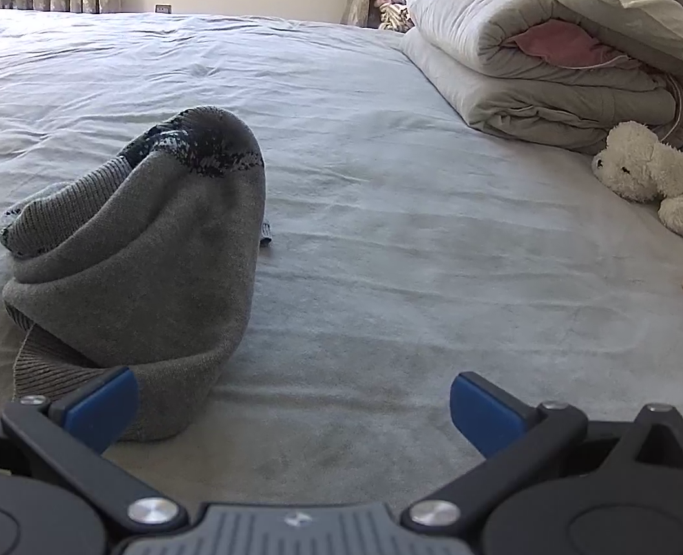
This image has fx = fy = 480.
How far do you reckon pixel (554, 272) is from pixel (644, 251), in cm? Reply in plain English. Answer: I'd say 17.7 centimetres.
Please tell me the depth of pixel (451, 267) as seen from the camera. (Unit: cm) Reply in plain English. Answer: Close to 41.4 centimetres.
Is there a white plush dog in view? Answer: yes
